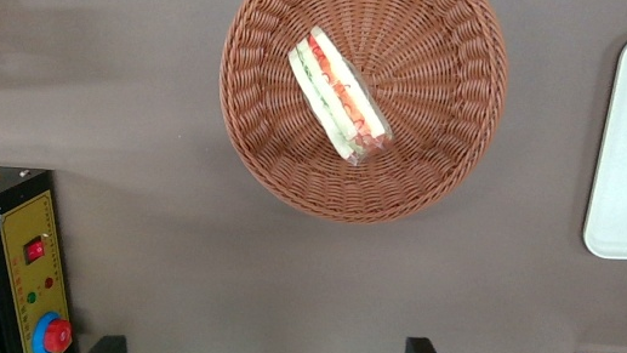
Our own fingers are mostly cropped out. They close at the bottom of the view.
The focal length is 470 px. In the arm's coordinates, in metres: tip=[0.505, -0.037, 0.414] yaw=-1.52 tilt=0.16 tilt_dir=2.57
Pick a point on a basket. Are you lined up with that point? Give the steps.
Basket: at (446, 43)
Where the gripper would land: (324, 137)
Gap right in the picture ≈ 0.131 m
Gap up in the picture ≈ 0.103 m
Picture right, in the arm's axes = (cos(yaw), sin(yaw)) = (cos(-1.52), sin(-1.52)) = (0.051, -0.999)
Picture up, in the arm's axes = (-sin(yaw), cos(yaw)) = (0.999, 0.051)
Move = gap right · picture right + gap up · picture up = 0.131 · (0.051, -0.999) + 0.103 · (0.999, 0.051) = (0.110, -0.126) m
Target = tip + move = (0.505, -0.037) + (0.110, -0.126) = (0.615, -0.163) m
Distance to move = √(0.110² + (-0.126)²) = 0.167 m
Lined up (within 0.02 m)? 0.167 ≥ 0.02, so no
